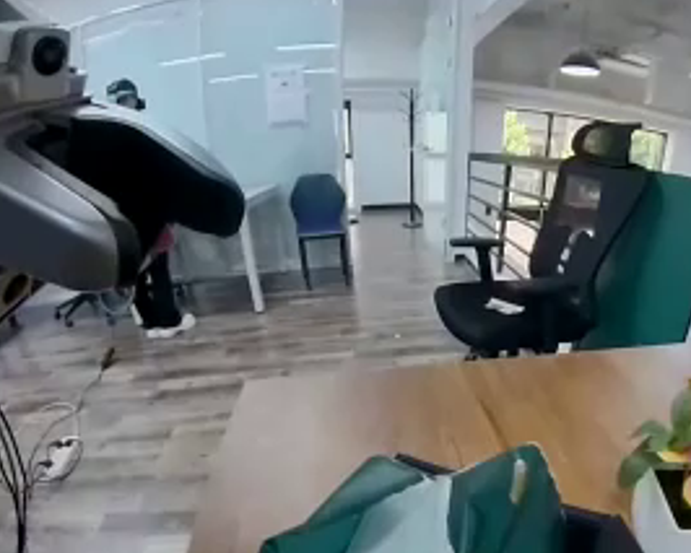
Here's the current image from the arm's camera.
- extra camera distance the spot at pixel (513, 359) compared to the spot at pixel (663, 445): 29.4 centimetres
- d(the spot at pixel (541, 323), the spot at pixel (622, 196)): 53.2 centimetres
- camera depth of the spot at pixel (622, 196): 111.9 centimetres
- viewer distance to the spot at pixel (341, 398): 42.0 centimetres
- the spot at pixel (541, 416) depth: 33.9 centimetres
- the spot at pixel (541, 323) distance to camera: 118.1 centimetres
